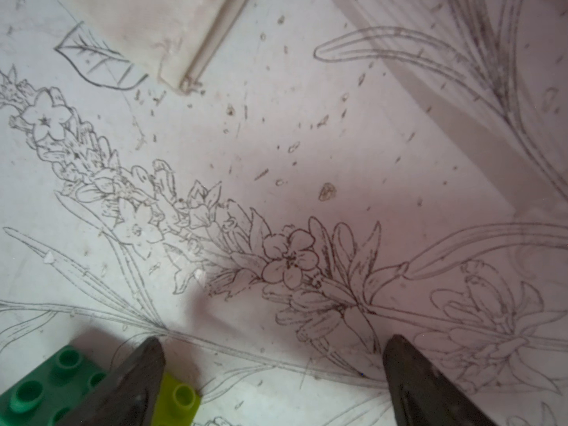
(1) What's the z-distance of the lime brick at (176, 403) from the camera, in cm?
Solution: 10.8 cm
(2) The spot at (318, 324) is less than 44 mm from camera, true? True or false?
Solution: false
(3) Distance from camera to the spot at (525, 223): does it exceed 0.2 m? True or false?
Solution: false
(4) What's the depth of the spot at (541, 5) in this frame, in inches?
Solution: 3.0 in
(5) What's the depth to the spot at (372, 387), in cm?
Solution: 10.5 cm
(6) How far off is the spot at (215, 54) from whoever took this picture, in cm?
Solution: 8.9 cm
